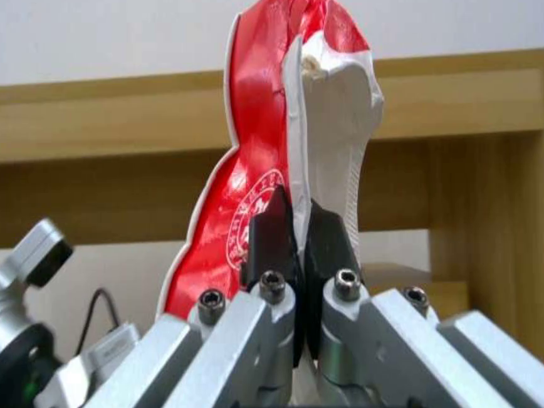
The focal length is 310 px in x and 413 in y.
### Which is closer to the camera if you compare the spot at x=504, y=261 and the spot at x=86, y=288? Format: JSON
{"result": "spot at x=504, y=261"}

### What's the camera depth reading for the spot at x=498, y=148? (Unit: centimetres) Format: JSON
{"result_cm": 56}

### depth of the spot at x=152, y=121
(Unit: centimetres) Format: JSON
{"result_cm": 49}

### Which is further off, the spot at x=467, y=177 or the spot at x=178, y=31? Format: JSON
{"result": "spot at x=178, y=31"}

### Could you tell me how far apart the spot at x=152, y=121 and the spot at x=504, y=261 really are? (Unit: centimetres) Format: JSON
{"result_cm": 65}

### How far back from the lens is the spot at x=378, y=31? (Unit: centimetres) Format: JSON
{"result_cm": 117}

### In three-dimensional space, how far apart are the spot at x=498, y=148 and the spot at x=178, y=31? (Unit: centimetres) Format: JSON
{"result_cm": 103}

